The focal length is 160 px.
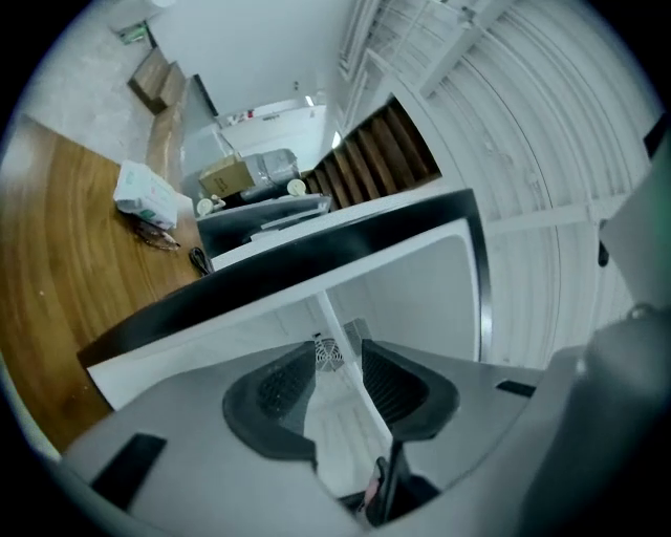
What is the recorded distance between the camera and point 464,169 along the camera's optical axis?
1156 millimetres

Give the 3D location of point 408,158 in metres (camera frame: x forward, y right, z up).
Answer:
(1.737, 0.917, 1.426)

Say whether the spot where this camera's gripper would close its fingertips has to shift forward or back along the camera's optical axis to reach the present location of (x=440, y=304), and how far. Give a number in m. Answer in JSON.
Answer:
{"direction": "forward", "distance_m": 0.037}

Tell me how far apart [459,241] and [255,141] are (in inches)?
164.09

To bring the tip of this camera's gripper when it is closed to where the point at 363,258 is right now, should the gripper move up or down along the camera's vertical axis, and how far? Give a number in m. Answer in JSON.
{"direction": "up", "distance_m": 0.058}

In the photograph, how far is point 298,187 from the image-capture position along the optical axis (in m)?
1.060

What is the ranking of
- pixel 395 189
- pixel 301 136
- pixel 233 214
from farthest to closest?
pixel 301 136 → pixel 395 189 → pixel 233 214

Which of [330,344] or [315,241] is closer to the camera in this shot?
[315,241]

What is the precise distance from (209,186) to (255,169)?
0.668 meters

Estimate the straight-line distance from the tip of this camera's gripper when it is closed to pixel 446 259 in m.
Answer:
0.105

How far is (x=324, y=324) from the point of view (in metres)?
0.305

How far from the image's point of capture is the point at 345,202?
265.8 centimetres

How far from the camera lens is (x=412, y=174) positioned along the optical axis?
1.797m

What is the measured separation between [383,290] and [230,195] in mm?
2095

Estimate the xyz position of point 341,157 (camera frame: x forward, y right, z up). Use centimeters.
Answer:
(234.0, 5.0, 183.9)

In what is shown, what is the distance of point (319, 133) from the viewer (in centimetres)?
316.6

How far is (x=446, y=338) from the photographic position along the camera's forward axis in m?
0.154

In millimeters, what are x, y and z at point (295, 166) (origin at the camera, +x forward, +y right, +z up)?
(1923, -594, 1397)

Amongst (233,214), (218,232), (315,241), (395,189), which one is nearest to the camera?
(315,241)

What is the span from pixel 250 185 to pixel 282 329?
72.71 inches

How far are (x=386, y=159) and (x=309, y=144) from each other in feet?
8.588

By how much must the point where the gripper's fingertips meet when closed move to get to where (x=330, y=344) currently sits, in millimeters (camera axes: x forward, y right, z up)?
(191, -23, -103)

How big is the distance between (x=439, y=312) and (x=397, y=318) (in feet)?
0.343

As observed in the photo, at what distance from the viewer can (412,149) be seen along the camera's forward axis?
1.606 m

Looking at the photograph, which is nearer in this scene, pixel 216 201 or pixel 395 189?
pixel 216 201

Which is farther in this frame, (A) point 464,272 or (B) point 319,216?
(B) point 319,216

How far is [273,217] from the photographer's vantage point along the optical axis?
114.5 cm
